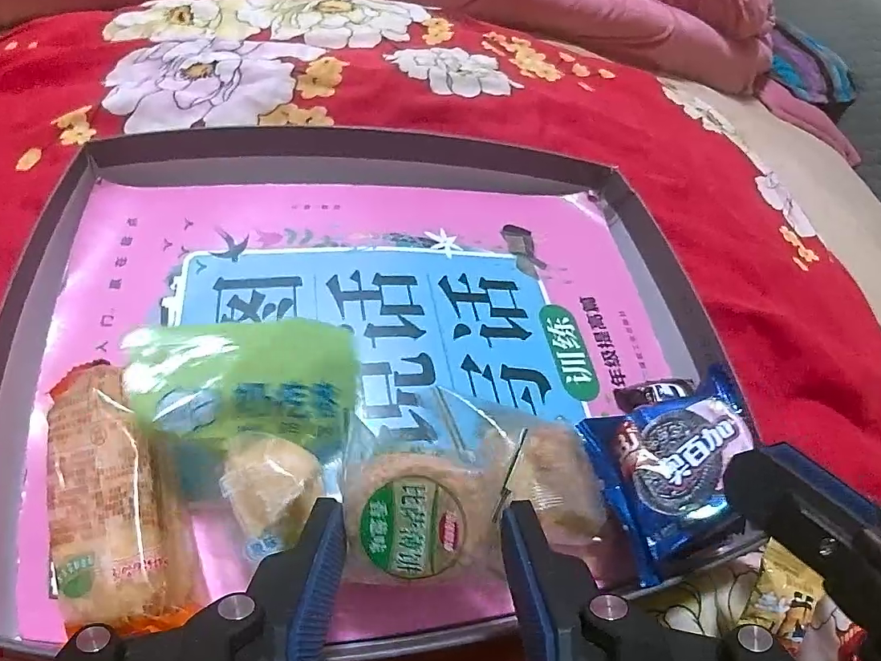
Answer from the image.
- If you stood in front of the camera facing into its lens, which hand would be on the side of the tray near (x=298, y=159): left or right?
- right
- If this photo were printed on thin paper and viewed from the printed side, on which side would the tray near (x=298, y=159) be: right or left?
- left
